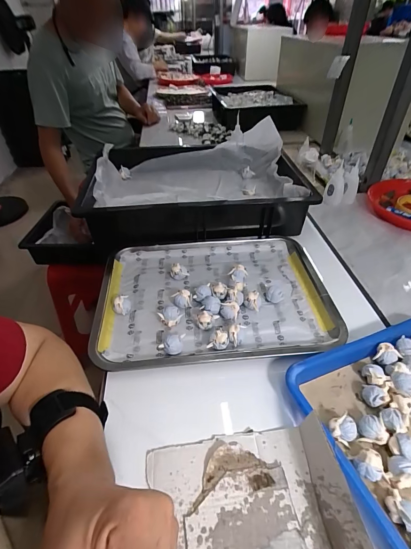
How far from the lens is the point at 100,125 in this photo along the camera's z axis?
81.33 inches

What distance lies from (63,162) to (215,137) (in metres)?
0.786

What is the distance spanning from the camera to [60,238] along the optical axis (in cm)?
120.8

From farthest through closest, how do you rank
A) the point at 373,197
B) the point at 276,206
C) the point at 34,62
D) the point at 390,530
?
the point at 34,62
the point at 373,197
the point at 276,206
the point at 390,530

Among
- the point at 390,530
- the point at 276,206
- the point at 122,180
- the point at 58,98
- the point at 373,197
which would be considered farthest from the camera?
the point at 58,98

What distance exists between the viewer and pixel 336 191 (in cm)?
70.1

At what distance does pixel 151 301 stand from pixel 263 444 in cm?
26.0

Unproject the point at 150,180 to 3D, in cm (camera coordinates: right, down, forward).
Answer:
(-15.1, -25.6, 81.1)

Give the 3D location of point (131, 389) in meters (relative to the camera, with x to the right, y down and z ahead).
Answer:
(-0.091, 0.142, 0.367)

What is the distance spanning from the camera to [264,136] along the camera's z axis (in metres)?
0.793

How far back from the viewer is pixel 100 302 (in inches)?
17.91

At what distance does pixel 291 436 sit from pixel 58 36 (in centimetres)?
154.3

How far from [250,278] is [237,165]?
1.525 feet

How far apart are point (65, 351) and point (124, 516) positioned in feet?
0.699

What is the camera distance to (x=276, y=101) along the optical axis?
1.792 metres

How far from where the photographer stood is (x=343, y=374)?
371 millimetres

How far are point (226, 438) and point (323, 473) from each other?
0.097 m

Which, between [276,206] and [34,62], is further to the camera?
[34,62]

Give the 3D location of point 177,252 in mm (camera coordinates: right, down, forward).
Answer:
(-54, -44, 579)

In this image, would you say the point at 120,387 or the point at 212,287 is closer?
the point at 120,387

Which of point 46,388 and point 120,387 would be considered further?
point 120,387

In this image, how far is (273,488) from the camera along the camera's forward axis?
0.282 meters

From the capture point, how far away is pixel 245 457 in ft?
0.989
